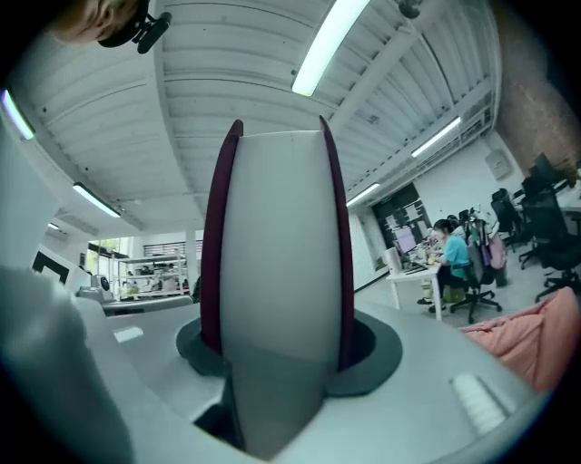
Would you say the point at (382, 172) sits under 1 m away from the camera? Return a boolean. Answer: false
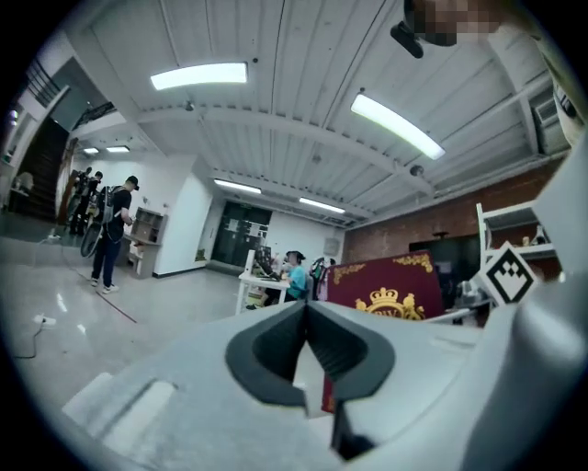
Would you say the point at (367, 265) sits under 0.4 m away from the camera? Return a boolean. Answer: true
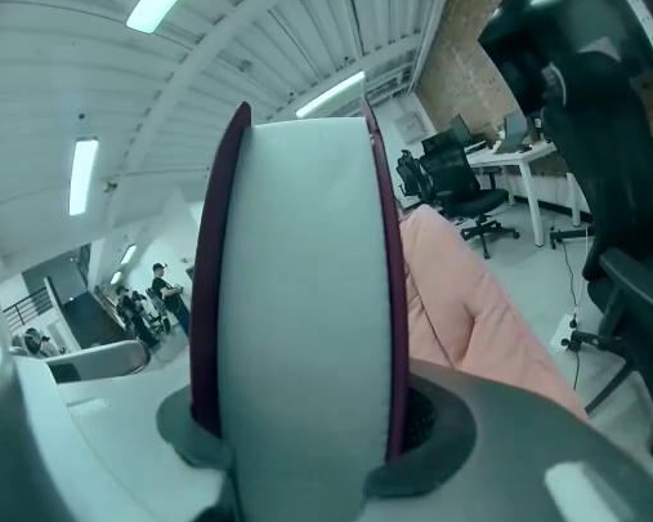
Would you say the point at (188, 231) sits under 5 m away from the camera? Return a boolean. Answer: true
